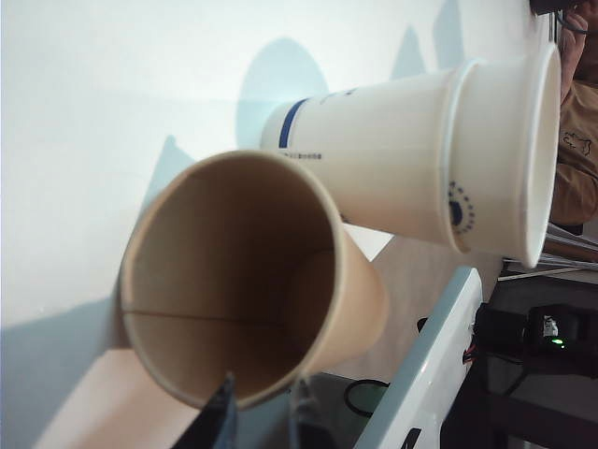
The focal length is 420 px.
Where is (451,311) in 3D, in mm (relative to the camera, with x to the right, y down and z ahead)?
(180, 106, 529)

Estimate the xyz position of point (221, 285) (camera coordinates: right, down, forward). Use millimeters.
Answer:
(-35, 25, 176)

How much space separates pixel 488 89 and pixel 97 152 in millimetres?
123

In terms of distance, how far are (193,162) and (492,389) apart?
64.7cm

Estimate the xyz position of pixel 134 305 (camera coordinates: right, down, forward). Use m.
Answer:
(-0.057, 0.026, 0.139)

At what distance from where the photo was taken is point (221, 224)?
163 mm

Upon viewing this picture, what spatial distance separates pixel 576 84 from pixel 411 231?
1366mm

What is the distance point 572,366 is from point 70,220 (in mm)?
548

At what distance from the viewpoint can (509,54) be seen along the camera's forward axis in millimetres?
600

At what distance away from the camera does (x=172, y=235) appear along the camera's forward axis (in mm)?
151

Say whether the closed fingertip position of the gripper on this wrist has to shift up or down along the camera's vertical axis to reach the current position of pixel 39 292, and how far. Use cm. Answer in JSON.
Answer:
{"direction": "up", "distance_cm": 1.9}

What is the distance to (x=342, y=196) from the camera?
170mm

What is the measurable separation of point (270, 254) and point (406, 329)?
264.2 centimetres

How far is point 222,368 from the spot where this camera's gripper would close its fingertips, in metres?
0.057

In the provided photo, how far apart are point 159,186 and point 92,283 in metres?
0.039

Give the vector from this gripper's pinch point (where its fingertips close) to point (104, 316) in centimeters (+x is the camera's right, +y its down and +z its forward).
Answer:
(-5.6, -0.9, 4.2)

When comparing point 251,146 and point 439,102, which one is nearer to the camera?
point 439,102

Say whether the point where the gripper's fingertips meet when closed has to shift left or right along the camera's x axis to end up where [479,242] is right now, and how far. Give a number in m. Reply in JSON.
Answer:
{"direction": "right", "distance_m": 0.069}

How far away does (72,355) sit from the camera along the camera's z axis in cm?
13.0

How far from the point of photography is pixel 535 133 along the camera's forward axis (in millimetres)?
122

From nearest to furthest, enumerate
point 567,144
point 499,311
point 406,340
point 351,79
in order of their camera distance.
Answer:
point 351,79 → point 499,311 → point 567,144 → point 406,340

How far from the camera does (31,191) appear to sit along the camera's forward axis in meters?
0.115

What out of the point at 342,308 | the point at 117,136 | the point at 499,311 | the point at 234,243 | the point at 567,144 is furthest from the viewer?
the point at 567,144

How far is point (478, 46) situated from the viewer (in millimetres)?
466

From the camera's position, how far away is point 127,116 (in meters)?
0.136

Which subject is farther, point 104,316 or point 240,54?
point 240,54

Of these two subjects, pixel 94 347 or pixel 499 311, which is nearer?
pixel 94 347
